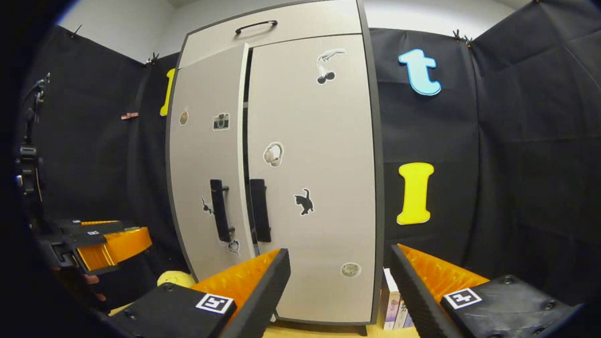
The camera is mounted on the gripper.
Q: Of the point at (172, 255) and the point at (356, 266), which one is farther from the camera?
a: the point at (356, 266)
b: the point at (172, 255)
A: b
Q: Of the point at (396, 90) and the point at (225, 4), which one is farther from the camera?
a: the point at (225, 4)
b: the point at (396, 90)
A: a
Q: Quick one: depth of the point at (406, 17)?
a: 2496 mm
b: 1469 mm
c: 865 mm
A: c
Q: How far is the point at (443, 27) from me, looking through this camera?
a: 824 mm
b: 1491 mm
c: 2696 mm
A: a
